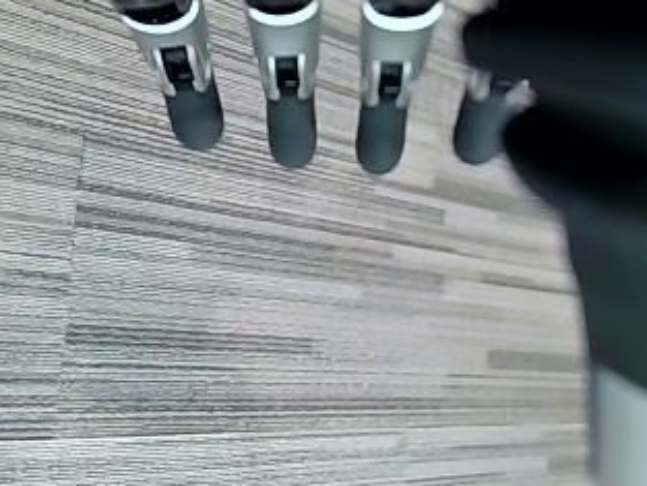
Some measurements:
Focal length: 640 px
**Question:** distance from camera to the spot at pixel column 495, row 87?
Options: 221 millimeters | 121 millimeters
**Answer:** 121 millimeters

**Question:** Based on this photo, what's the distance between the spot at pixel column 637, row 383 and the spot at pixel column 300, row 5?
Options: 98 millimeters | 65 millimeters | 43 millimeters | 29 millimeters
**Answer:** 98 millimeters

**Question:** For the spot at pixel column 623, row 476 and the spot at pixel column 420, row 34, whose distance to the camera is larger?
Options: the spot at pixel column 623, row 476 | the spot at pixel column 420, row 34
**Answer:** the spot at pixel column 420, row 34

**Question:** How far away does the spot at pixel column 625, row 358 sit from the point where this was shot?
Options: 79 millimeters | 37 millimeters | 8 millimeters | 18 millimeters
**Answer:** 79 millimeters

**Question:** Does the spot at pixel column 637, row 383 appear closer to the camera than the spot at pixel column 139, row 305 in this picture?
Options: No | Yes
**Answer:** Yes

**Question:** camera to the spot at pixel column 300, row 5 distance pls
Options: 135 millimeters | 196 millimeters
**Answer:** 135 millimeters

**Question:** How far is the spot at pixel column 623, row 476 to the spot at pixel column 420, row 34?
Options: 84 millimeters | 143 millimeters
**Answer:** 84 millimeters

